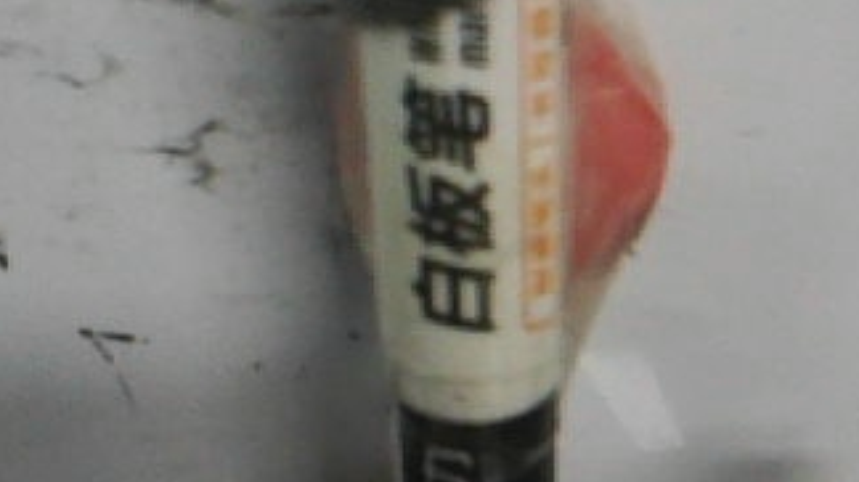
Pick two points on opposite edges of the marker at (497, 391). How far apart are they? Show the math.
Actual size: about 1.3 cm
Edge pixels: (397, 397), (559, 388)
Size in the image = sqrt((559 - 397)^2 + (397 - 388)^2) = 162 px
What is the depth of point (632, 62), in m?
0.110
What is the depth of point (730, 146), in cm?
12.4
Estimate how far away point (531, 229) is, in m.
0.098
